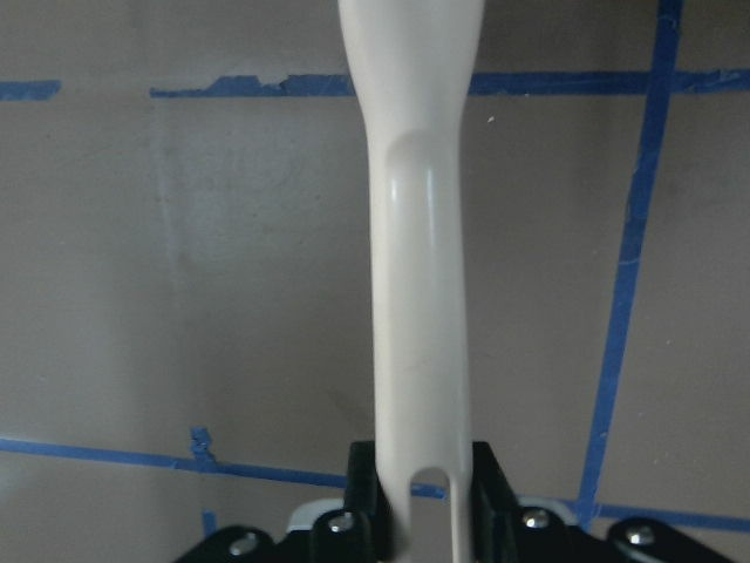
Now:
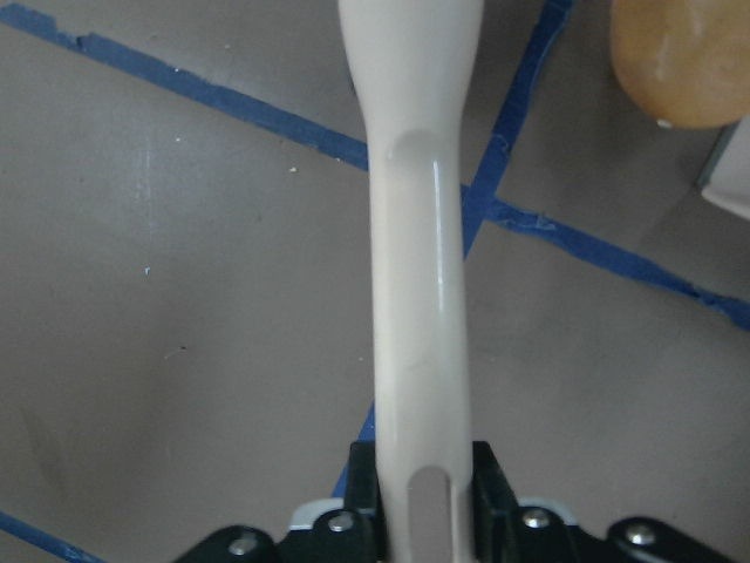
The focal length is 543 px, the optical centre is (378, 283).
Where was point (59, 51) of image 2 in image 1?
[267, 101]
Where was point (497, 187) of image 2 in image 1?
[675, 61]
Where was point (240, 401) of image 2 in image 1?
[503, 320]
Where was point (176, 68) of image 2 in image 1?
hidden
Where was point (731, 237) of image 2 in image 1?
out of view
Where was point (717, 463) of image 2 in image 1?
out of view
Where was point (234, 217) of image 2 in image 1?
hidden
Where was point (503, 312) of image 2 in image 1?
[711, 165]
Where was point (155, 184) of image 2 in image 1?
hidden
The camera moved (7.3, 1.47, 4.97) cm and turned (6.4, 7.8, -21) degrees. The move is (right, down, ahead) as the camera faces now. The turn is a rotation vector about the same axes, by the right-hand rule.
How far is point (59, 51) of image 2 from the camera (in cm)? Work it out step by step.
Match in image 1: (267, 101)
Lens distortion: small
With the camera's turn undone = (267, 101) rotated by (-6.4, -7.8, 21) degrees = (257, 120)
Parallax in x = 257 - 59 = 198 px
Pixels from centre = 257 - 378 = -121 px
Depth = (focal length * move right - pixels from centre * move ahead) / parallax = (543 * 7.3 - (-121) * 4.97) / 198 = (3963.9 - (-601.37)) / 198 = 4565.27 / 198 = 23.1 cm
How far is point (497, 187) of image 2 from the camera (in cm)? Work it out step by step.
Match in image 1: (675, 61)
Lens distortion: small
With the camera's turn undone = (675, 61) rotated by (-6.4, -7.8, 21) degrees = (623, 236)
Parallax in x = 623 - 497 = 126 px
Pixels from centre = 623 - 378 = 245 px
Depth = (focal length * move right - pixels from centre * move ahead) / parallax = (543 * 7.3 - 245 * 4.97) / 126 = (3963.9 - 1217.65) / 126 = 2746.25 / 126 = 21.8 cm
